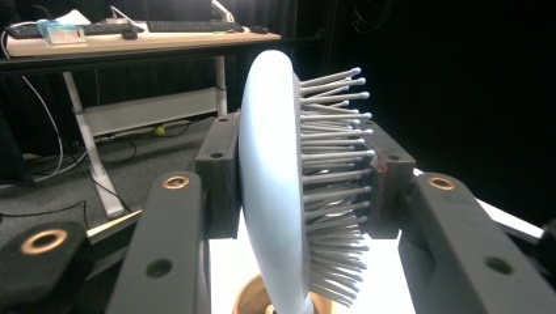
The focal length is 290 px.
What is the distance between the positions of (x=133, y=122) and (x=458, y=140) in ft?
5.11

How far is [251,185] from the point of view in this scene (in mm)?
82

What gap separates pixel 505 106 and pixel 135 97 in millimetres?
1727

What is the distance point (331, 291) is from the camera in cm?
10.6

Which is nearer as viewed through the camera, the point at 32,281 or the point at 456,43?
the point at 32,281

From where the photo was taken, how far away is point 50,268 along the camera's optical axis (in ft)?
0.17

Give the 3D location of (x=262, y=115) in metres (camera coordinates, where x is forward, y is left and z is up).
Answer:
(0.084, 0.005, 0.012)

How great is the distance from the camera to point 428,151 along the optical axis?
1.20m

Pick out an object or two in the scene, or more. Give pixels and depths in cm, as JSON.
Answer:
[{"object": "hairbrush", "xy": [273, 190], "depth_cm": 8.0}, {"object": "pot", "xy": [253, 301], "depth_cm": 23.2}]

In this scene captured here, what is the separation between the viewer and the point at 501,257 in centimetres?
5.5

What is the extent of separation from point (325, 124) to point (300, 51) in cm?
141.7

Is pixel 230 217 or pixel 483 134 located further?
pixel 483 134

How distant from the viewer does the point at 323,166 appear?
9.9cm

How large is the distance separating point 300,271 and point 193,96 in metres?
1.73

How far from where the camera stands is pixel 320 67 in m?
1.43

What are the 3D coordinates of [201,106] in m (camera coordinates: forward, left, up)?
(1.745, 0.473, 0.312)

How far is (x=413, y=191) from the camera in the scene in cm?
8.1

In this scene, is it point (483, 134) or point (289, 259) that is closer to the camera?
point (289, 259)
